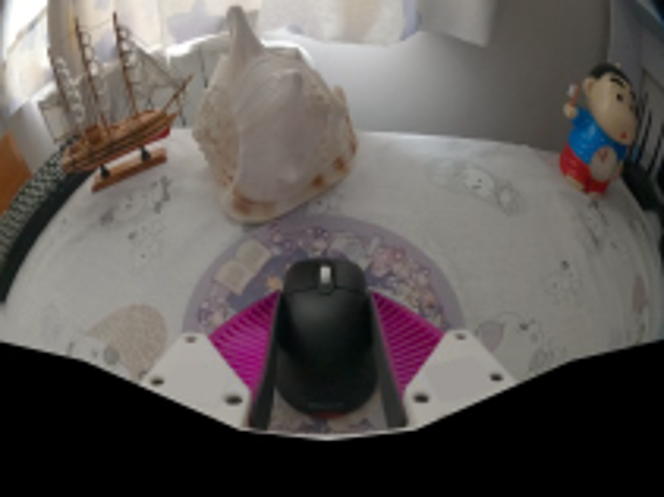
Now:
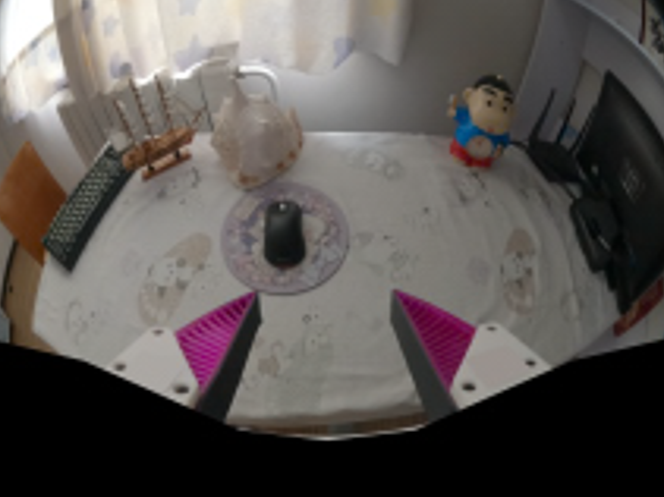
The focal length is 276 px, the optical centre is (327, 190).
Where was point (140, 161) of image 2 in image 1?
[82, 159]
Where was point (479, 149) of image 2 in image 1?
[602, 166]
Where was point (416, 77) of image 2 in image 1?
[498, 72]
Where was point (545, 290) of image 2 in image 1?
out of view
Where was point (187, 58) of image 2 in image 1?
[186, 26]
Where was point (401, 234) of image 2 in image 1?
[543, 314]
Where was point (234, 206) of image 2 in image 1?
[219, 257]
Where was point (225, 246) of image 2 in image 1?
hidden
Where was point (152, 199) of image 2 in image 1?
[93, 224]
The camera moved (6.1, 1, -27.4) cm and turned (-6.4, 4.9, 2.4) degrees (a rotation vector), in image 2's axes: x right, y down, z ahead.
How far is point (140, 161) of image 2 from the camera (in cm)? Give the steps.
Match in image 1: (82, 159)
Lens distortion: too large to triangulate
Estimated depth ≈ 49.0 cm
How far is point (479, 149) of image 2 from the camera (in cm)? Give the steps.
Match in image 1: (602, 166)
Lens distortion: too large to triangulate
Estimated depth ≈ 55.8 cm
